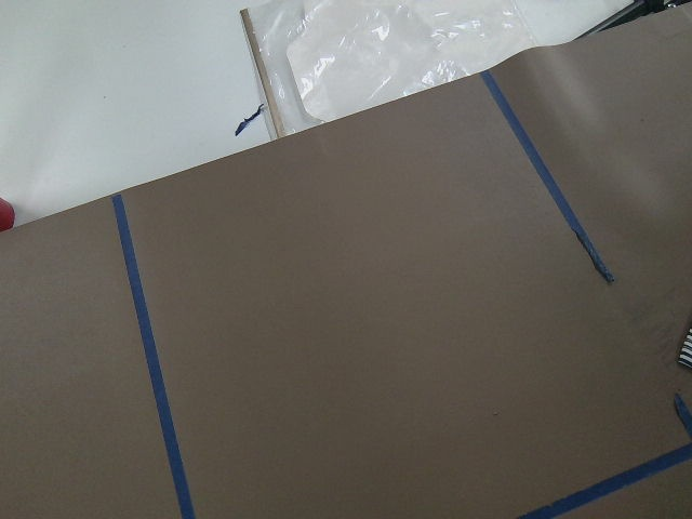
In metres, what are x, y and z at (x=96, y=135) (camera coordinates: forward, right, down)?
(0.648, -0.322, -0.164)

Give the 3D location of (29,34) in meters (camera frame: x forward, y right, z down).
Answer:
(0.714, -0.453, -0.327)

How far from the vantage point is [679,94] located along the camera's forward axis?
0.52 metres

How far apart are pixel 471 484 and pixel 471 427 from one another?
43 millimetres

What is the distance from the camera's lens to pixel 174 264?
47.7 centimetres

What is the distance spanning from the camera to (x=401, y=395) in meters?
0.42

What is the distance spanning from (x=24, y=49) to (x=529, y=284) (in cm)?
74.1

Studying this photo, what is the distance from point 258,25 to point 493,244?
467mm

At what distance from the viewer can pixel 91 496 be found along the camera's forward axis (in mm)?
408

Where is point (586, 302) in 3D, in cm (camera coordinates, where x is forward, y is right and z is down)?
(44.4, 21.2, 3.5)

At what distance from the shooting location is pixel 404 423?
1.367 ft

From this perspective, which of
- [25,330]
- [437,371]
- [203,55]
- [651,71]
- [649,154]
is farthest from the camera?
[203,55]

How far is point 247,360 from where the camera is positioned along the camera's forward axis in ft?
1.45

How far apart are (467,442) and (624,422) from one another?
0.423 feet

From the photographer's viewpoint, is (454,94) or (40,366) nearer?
(40,366)

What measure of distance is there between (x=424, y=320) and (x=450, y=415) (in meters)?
0.08

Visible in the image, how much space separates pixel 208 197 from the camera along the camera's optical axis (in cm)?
50.0

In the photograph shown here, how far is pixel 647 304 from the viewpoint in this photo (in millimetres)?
441

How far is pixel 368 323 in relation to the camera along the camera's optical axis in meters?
0.45

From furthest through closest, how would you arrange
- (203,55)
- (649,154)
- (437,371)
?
(203,55), (649,154), (437,371)

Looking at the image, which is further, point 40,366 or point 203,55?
point 203,55

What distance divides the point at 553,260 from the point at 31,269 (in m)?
0.49

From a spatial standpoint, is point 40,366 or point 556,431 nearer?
point 556,431
